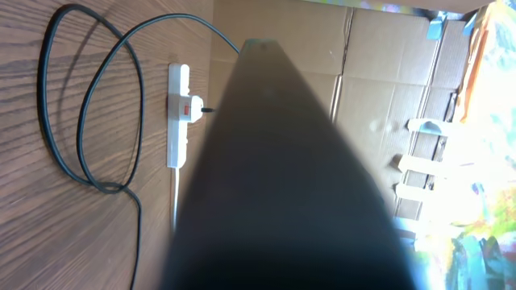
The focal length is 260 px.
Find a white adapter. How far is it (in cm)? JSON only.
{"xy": [185, 105], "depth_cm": 48.6}
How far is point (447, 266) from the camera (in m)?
1.089
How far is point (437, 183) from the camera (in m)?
0.991
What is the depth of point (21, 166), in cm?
19.2
